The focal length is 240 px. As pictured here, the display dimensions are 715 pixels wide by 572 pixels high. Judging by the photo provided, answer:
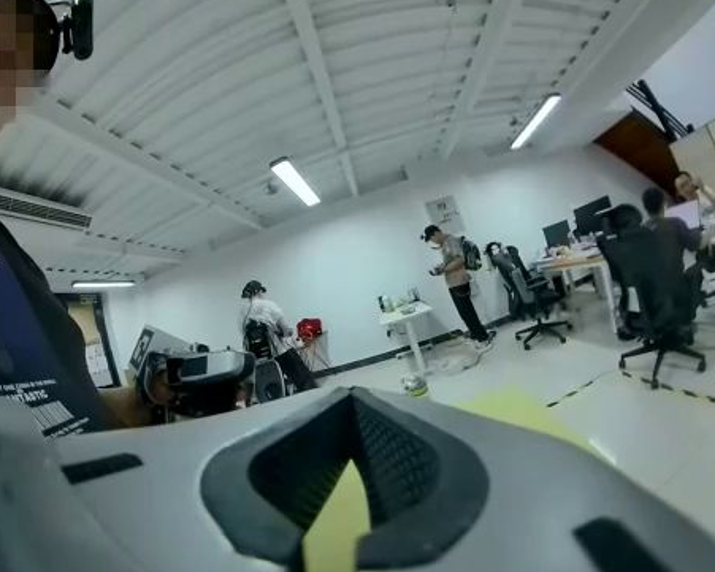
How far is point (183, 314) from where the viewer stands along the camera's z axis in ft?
13.349

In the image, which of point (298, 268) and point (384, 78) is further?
point (298, 268)

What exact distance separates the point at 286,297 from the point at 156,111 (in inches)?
120.49

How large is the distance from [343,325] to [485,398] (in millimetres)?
3165

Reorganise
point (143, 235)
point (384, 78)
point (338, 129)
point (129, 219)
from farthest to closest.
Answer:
point (143, 235) → point (129, 219) → point (338, 129) → point (384, 78)

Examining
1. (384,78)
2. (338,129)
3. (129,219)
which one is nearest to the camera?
(384,78)

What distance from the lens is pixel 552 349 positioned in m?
2.000

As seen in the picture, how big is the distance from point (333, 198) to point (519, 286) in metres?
2.990

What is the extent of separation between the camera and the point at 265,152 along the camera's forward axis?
2309 millimetres

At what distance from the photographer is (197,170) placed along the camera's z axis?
212.5 cm

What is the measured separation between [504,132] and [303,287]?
13.659 feet

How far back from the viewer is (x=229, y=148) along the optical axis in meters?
2.011

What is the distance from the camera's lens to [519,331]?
2590 millimetres

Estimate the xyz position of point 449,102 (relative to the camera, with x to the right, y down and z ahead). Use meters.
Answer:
(1.080, -2.099, 2.234)

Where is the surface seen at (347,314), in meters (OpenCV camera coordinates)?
(-0.147, 0.449, 3.741)

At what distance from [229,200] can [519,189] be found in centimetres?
448.1

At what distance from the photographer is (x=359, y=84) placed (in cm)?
174.9

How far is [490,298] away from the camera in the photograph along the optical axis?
3.361 meters

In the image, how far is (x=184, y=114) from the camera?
1.399 m

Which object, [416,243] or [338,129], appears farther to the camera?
[416,243]

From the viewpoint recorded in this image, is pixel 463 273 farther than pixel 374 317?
No

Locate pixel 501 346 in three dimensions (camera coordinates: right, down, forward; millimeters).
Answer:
(1737, 738, 2629)

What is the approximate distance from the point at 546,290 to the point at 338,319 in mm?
2828
